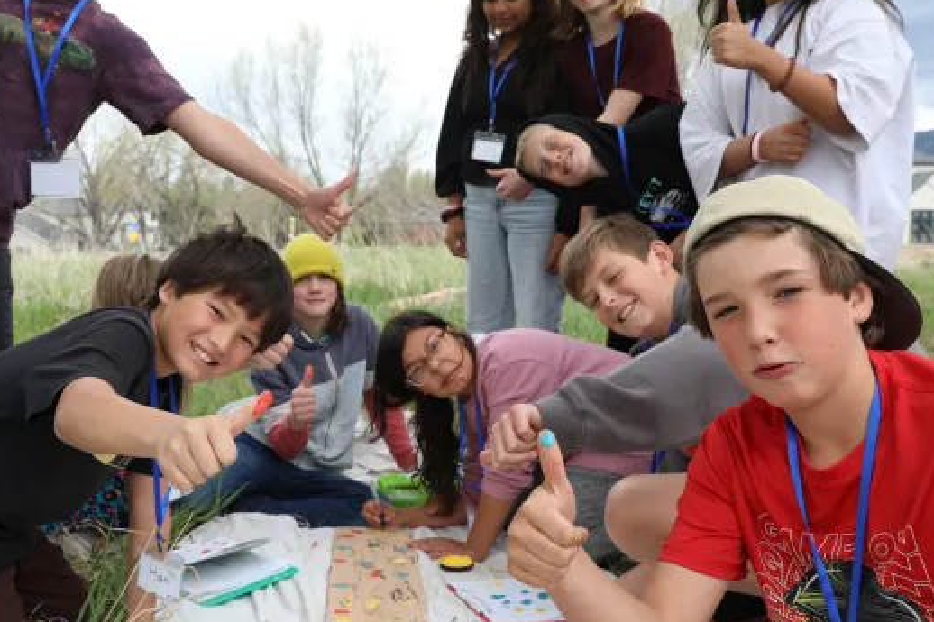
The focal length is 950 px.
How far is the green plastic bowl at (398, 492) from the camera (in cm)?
344.9
